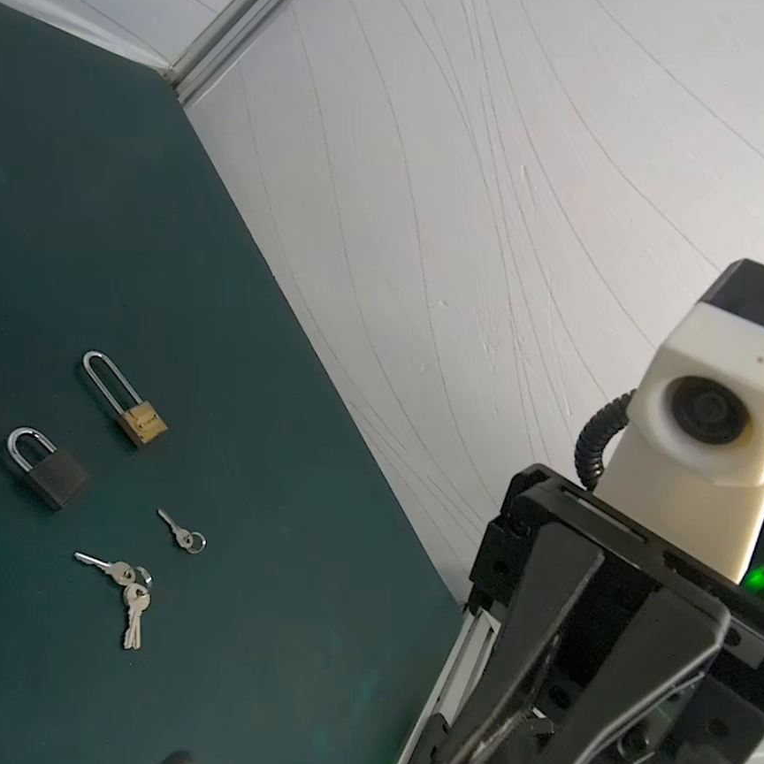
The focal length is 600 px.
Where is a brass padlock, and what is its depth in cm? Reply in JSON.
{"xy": [139, 419], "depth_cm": 44.0}
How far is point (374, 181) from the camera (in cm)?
71.6
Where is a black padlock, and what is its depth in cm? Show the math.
Pixel: (56, 475)
Edge pixels: (11, 433), (75, 496)
Span in the image = sqrt((75 - 11)**2 + (496 - 433)**2) = 90 px
True span ~ 5.3 cm
Distance from the camera = focal length * true span / span in the image = 600 * 5.3 / 90 = 35.3 cm
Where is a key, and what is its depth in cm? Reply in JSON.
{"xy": [139, 596], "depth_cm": 39.3}
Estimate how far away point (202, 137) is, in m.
0.751
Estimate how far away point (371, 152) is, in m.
0.708
